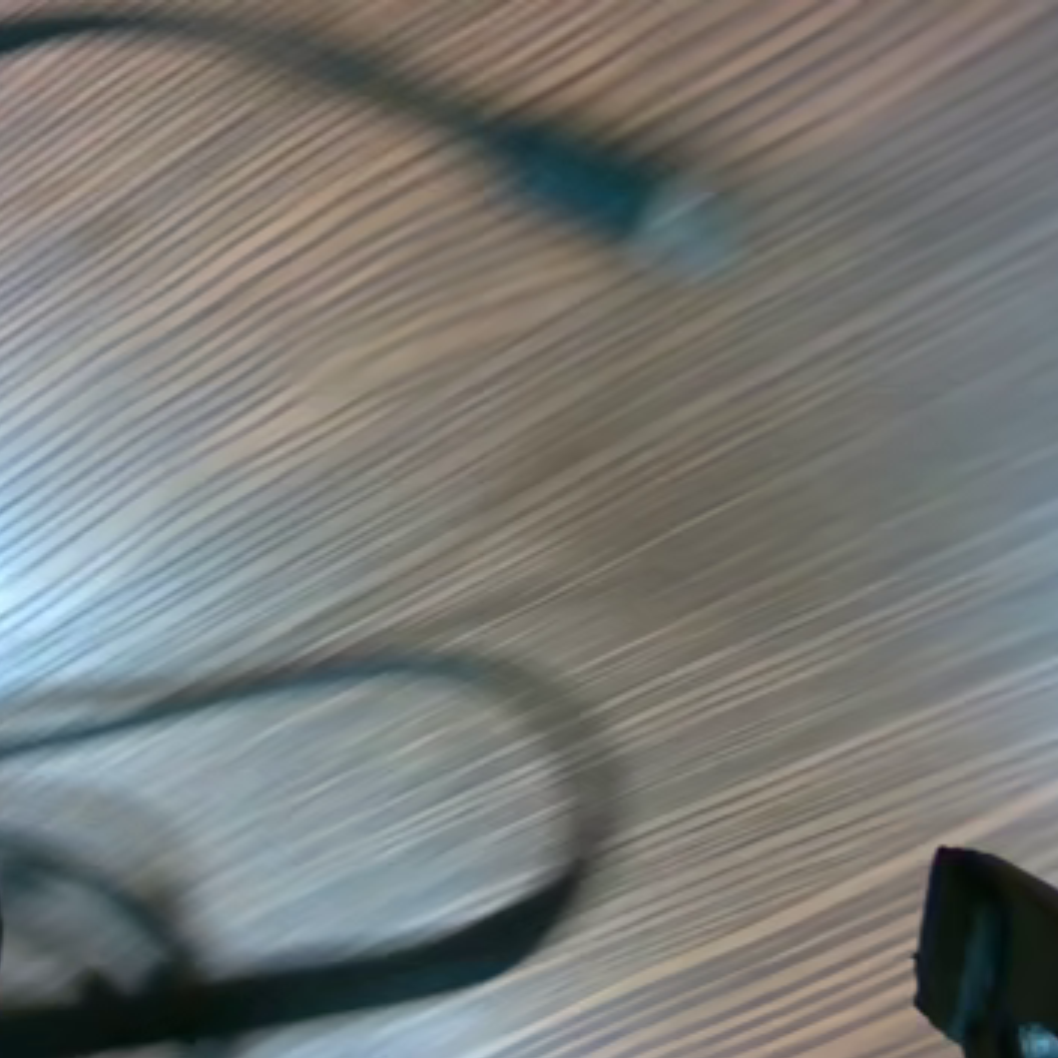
Do you know how wide the small plug is?
1.4 centimetres
How long is the small plug, measured along its longest visible side?
1: 13.9 centimetres 2: 4.6 centimetres 3: 24.0 centimetres 4: 8.0 centimetres
2
